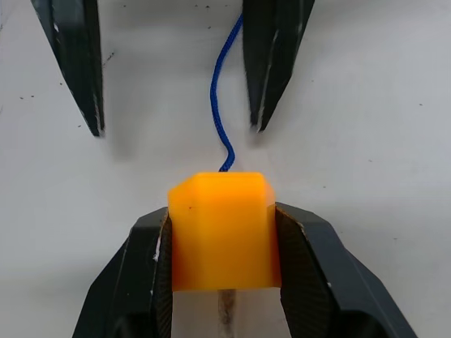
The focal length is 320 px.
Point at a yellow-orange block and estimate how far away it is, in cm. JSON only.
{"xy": [225, 242], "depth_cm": 7.9}
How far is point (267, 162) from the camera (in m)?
0.111
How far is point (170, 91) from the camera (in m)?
0.121
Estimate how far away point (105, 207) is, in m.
0.108
